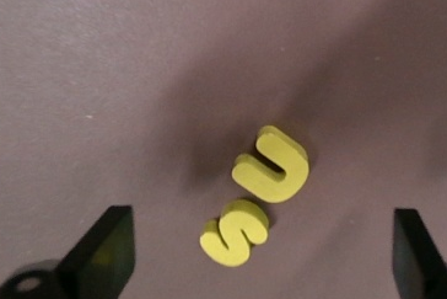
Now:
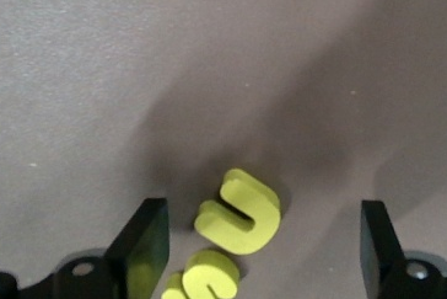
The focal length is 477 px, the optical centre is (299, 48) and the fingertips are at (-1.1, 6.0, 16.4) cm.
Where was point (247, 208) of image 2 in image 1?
[279, 160]
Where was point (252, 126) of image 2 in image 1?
[285, 86]
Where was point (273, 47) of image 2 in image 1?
[306, 16]
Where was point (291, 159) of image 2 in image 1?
[319, 119]
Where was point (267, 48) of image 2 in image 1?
[300, 17]
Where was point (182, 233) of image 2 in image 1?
[219, 182]
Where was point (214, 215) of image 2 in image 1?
[249, 166]
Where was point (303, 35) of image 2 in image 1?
[334, 6]
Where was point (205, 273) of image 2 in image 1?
[239, 219]
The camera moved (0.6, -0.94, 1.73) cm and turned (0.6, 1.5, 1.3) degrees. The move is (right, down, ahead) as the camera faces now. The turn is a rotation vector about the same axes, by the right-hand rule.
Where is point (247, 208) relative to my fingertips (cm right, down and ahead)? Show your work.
Match in image 1: (279, 160)
Lens distortion: small
With the camera's turn undone = (279, 160) rotated by (-0.6, -1.5, -1.3) degrees = (269, 166)
Parallax in y = 166 - 208 = -42 px
Pixels from centre = 166 - 48 = 118 px
Depth = (focal length * move down - pixels from centre * move ahead) / parallax = (477 * (-0.94) - 118 * 1.73) / (-42) = (-448.38 - 204.14) / (-42) = -652.52 / (-42) = 15.5 cm
Right of the camera = (x - centre x) * depth / focal length = (247 - 299) * 15.5 / 477 = -1.7 cm
Down from the camera = (y - centre y) * depth / focal length = (208 - 48) * 15.5 / 477 = 5.2 cm
Offset = (right, down, depth) - fingertips = (-1.7, 5.2, 15.5) - (-1.1, 6.0, 16.4) = (-0.6, -0.8, -0.9) cm
Between the fingers? yes
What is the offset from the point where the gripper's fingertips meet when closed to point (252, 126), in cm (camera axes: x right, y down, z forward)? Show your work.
Match in image 1: (285, 86)
Lens distortion: small
With the camera's turn undone = (285, 86) rotated by (-0.6, -1.5, -1.3) degrees = (273, 92)
Parallax in y = 92 - 126 = -34 px
Pixels from centre = 92 - 48 = 44 px
Depth = (focal length * move down - pixels from centre * move ahead) / parallax = (477 * (-0.94) - 44 * 1.73) / (-34) = (-448.38 - 76.12) / (-34) = -524.5 / (-34) = 15.4 cm
Right of the camera = (x - centre x) * depth / focal length = (252 - 299) * 15.4 / 477 = -1.5 cm
Down from the camera = (y - centre y) * depth / focal length = (126 - 48) * 15.4 / 477 = 2.5 cm
Offset = (right, down, depth) - fingertips = (-1.5, 2.5, 15.4) - (-1.1, 6.0, 16.4) = (-0.4, -3.5, -1.0) cm
Between the fingers? no
